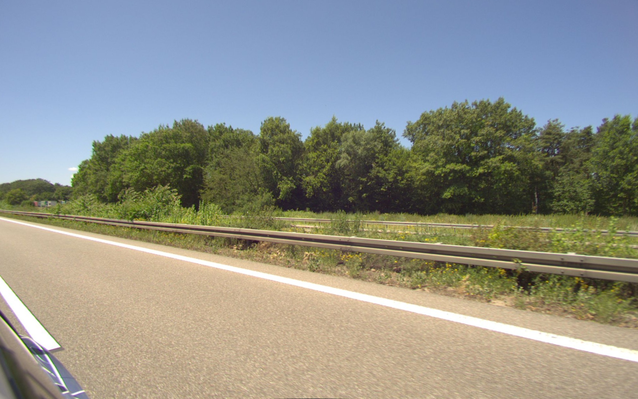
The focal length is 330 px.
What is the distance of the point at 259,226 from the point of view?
10.6 m

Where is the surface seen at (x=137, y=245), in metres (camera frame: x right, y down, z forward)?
(-6.21, 1.60, 11.66)

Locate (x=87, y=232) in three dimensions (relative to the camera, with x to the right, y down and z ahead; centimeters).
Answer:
(-1209, 175, 1773)

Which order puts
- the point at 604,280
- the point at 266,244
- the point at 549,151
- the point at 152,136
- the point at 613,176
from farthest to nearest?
the point at 152,136, the point at 549,151, the point at 613,176, the point at 266,244, the point at 604,280

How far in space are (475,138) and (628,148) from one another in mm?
20139

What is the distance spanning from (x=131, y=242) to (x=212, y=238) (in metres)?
3.63

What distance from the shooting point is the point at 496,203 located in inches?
2037

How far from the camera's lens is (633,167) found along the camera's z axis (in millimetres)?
45628

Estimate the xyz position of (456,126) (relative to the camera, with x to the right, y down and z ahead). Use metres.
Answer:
(22.42, -10.93, 52.12)

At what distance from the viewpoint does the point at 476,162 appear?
5054 cm

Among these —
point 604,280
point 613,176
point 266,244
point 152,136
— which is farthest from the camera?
point 152,136

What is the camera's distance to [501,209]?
50.6 metres

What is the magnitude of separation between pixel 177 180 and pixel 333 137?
2915 centimetres

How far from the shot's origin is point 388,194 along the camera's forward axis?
57578 mm

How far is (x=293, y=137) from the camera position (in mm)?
56313

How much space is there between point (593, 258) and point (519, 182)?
50.3 m

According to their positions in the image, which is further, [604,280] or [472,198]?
[472,198]

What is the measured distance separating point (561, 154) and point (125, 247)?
6716 centimetres

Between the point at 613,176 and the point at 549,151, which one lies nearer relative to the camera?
the point at 613,176

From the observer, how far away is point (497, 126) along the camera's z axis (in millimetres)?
50258

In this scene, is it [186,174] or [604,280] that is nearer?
[604,280]

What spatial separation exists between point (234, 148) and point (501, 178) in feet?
144

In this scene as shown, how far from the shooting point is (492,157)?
169 ft
